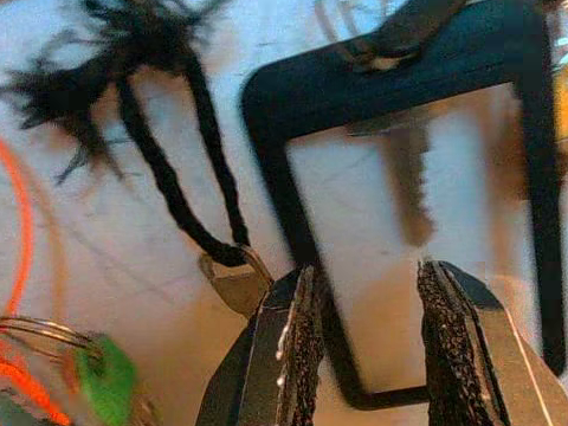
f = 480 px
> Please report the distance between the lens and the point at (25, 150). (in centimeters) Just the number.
12
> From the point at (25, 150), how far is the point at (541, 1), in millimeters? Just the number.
117
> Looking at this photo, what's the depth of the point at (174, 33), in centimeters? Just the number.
10
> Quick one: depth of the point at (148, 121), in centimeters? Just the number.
11
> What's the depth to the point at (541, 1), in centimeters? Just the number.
10
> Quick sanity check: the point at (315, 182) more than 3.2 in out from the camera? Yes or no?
yes
